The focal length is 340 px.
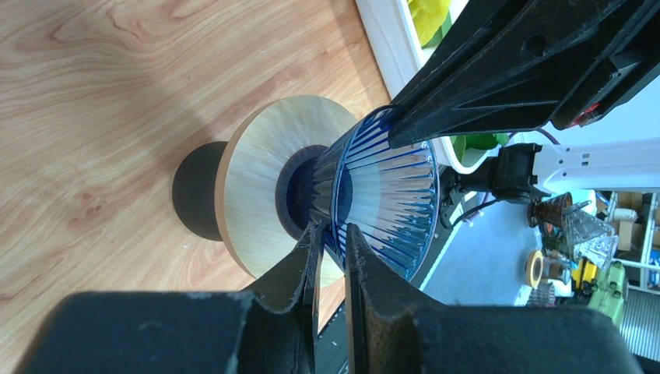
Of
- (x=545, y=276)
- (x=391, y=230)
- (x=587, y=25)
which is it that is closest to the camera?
(x=587, y=25)

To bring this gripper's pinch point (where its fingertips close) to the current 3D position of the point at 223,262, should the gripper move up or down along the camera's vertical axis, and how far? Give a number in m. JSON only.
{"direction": "down", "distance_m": 0.051}

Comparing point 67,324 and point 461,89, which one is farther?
point 461,89

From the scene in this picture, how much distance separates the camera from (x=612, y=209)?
431.1 cm

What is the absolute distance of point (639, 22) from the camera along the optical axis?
0.111m

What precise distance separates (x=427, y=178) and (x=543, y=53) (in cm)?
9.2

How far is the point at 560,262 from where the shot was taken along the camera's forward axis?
3.982ft

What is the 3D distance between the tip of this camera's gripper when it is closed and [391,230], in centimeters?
7.0

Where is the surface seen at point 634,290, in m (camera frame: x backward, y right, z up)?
(-3.671, 3.294, -1.101)

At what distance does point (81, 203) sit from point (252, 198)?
0.157 m

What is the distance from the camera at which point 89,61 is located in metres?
0.239

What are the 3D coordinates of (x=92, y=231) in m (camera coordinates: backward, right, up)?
(-0.247, -0.181, -0.030)

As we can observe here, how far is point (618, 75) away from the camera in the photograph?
0.415ft

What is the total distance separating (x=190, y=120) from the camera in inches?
11.43

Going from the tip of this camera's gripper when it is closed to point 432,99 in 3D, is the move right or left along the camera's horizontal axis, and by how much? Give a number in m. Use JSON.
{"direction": "right", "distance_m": 0.045}

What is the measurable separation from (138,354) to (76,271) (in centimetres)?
27.6

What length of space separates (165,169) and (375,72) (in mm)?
294

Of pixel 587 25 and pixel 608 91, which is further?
pixel 608 91

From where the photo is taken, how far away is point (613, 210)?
4.299 meters

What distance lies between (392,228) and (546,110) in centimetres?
10.3

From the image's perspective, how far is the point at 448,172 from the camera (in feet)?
1.889

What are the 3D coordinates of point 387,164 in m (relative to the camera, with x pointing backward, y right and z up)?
(-0.203, 0.031, 0.016)

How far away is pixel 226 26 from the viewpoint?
307 mm

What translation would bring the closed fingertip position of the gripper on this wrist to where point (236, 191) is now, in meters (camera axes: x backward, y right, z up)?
(-0.019, -0.048, 0.017)

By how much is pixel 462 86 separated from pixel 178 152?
23.7 cm

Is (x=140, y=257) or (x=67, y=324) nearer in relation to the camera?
(x=67, y=324)

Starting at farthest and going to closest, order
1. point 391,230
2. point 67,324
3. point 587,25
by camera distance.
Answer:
point 391,230 → point 587,25 → point 67,324
